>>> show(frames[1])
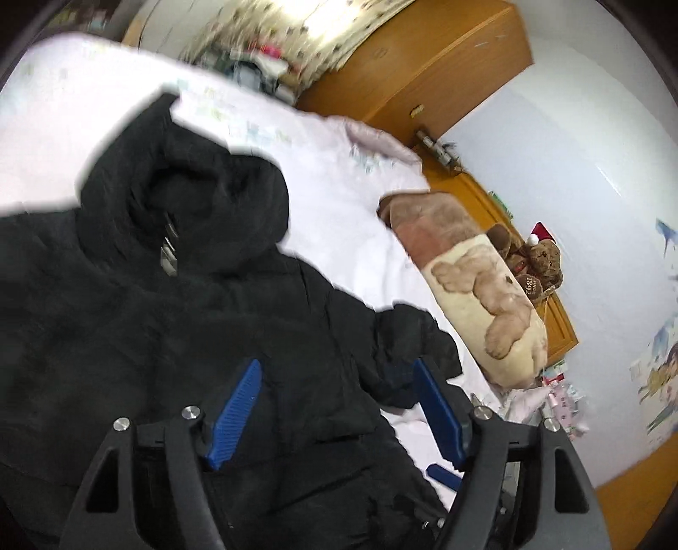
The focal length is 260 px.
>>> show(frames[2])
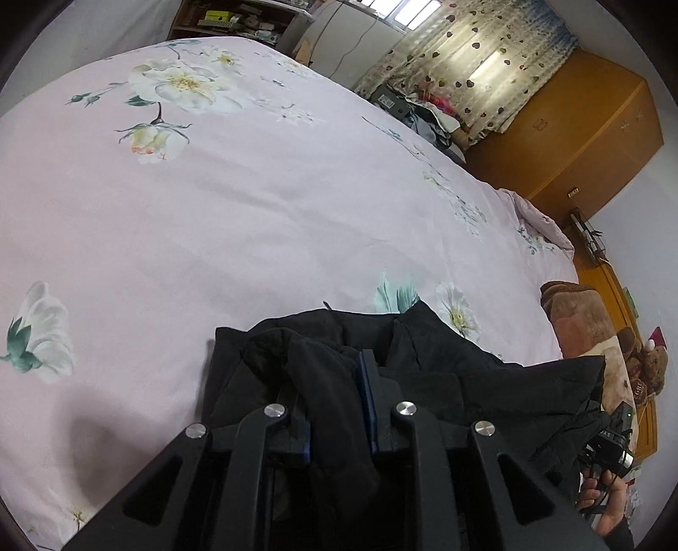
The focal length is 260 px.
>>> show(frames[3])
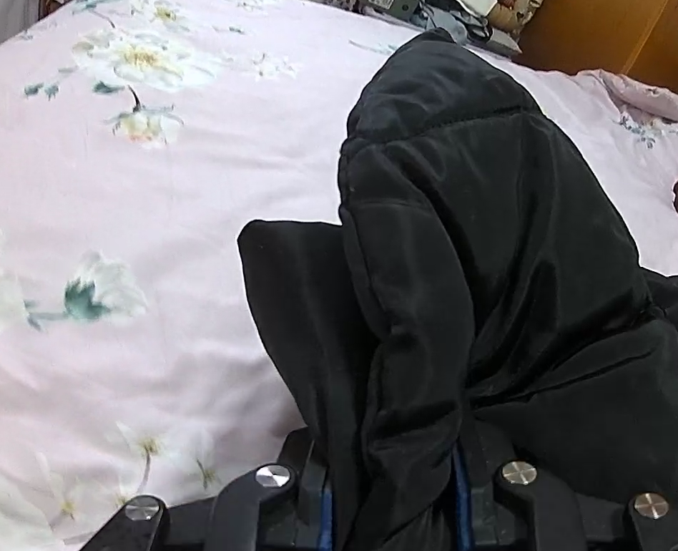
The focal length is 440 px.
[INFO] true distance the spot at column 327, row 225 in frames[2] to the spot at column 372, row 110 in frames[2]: 68.7 centimeters
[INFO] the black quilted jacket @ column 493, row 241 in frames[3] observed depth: 10.6 centimeters
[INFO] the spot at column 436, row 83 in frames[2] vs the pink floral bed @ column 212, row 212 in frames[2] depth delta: 100.2 centimeters
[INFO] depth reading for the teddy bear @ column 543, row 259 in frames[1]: 80.4 centimeters
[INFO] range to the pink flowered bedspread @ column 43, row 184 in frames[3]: 29.7 centimeters
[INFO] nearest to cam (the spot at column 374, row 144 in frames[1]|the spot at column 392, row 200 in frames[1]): The spot at column 392, row 200 in frames[1]
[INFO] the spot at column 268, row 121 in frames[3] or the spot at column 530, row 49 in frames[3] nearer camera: The spot at column 268, row 121 in frames[3]
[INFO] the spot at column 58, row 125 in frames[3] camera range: 34.4 centimeters
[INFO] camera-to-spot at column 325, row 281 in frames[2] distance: 23.4 centimeters
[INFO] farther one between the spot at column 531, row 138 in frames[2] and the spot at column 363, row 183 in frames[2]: The spot at column 531, row 138 in frames[2]
